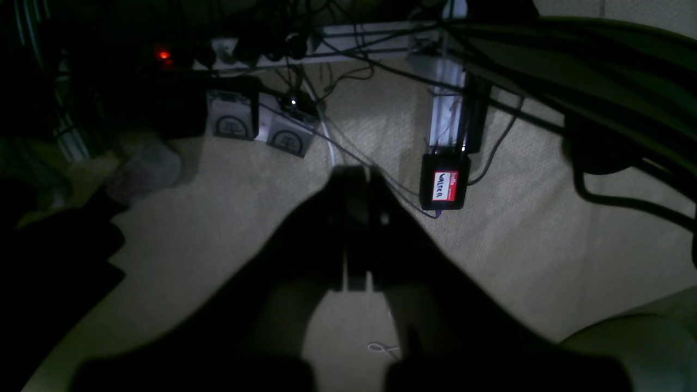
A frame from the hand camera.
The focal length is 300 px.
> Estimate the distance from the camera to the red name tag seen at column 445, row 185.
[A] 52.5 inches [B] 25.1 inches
[B]
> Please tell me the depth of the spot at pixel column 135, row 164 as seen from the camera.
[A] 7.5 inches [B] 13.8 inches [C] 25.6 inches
[C]
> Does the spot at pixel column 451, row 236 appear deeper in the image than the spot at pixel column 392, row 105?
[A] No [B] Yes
[B]
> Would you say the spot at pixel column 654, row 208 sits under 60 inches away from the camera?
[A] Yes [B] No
[A]
